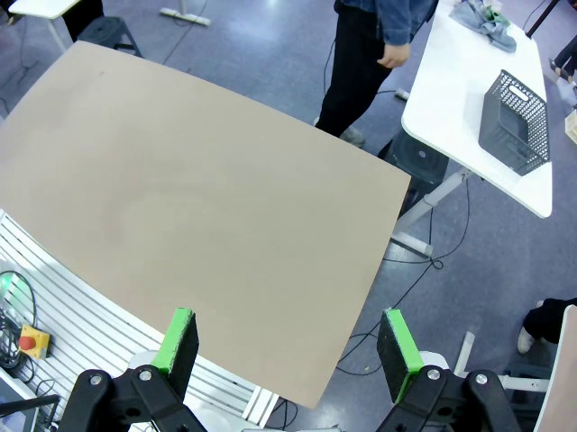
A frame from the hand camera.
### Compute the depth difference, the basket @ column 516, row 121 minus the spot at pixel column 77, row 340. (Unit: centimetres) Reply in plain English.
In this image, the basket @ column 516, row 121 is behind the spot at pixel column 77, row 340 by roughly 23.2 cm.

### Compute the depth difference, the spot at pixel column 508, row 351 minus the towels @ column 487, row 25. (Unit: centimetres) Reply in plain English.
In this image, the spot at pixel column 508, row 351 is behind the towels @ column 487, row 25 by roughly 49.9 cm.

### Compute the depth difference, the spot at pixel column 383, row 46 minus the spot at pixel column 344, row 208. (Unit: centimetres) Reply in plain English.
In this image, the spot at pixel column 383, row 46 is behind the spot at pixel column 344, row 208 by roughly 19.2 cm.

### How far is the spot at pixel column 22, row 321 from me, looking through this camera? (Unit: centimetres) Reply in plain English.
Along the camera's viewing axis, the spot at pixel column 22, row 321 is 67.7 cm out.

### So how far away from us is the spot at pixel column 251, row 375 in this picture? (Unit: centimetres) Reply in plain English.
Seen from the camera, the spot at pixel column 251, row 375 lies at a depth of 59.9 cm.

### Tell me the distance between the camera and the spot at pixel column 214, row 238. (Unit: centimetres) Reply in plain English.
The spot at pixel column 214, row 238 sits 68.2 cm from the camera.

